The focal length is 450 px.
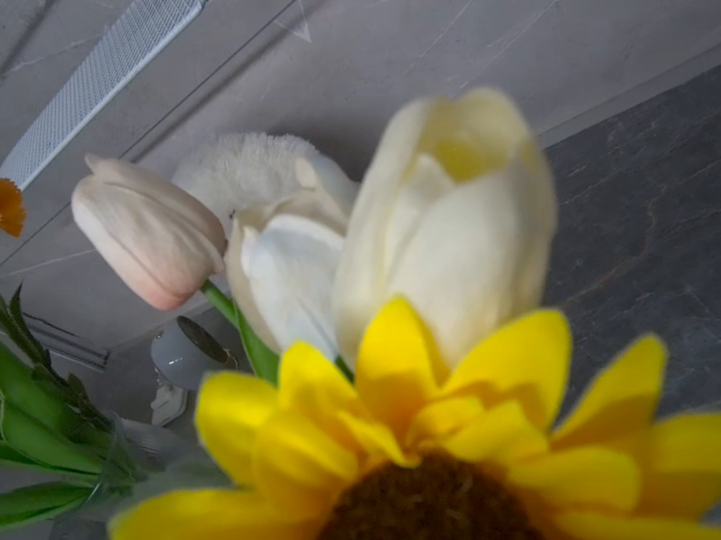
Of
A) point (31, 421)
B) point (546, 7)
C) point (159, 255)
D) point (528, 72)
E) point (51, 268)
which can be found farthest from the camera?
point (51, 268)

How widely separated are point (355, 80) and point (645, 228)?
283 mm

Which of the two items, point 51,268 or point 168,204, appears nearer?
point 168,204

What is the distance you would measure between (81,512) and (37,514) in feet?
0.081

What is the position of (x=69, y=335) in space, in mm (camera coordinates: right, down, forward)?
(-558, 121, 867)

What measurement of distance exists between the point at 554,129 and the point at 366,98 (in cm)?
19.2

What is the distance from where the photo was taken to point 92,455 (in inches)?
10.61

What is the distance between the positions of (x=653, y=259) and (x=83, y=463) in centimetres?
40.9

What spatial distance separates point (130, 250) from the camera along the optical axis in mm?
132

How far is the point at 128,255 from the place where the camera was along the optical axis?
132 millimetres

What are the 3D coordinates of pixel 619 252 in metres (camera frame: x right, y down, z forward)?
(0.205, -0.012, 0.352)

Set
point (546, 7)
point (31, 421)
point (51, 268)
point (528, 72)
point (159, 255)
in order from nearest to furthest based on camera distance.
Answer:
point (159, 255) < point (31, 421) < point (546, 7) < point (528, 72) < point (51, 268)

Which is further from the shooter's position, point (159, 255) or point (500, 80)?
point (500, 80)

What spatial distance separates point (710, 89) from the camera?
37.1 centimetres

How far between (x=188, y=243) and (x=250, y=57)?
344 millimetres

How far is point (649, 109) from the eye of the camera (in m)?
0.399

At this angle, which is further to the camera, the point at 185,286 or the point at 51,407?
the point at 51,407

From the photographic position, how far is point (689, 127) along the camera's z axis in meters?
0.367

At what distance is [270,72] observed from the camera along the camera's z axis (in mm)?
442

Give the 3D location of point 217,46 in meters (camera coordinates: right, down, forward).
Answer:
(-0.128, -0.185, 0.426)

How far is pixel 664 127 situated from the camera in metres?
0.381

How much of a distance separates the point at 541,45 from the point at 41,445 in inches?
18.30

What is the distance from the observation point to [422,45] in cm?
41.8
